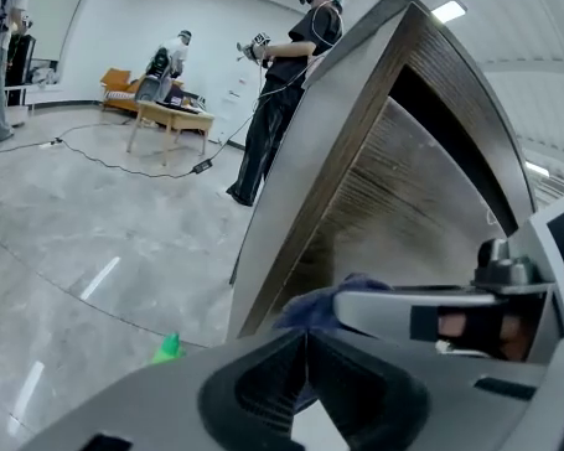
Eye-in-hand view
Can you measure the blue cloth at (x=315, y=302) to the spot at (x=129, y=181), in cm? 145.2
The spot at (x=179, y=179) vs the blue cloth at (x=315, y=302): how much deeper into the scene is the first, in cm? 126.1
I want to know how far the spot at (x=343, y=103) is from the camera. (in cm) 13.2
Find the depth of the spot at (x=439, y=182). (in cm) 14.3
